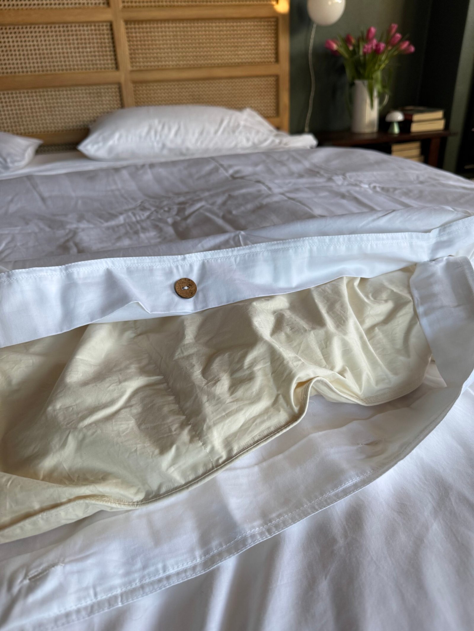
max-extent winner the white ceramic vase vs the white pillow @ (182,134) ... the white pillow
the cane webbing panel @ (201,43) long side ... 49 centimetres
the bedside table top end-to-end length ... 48 centimetres
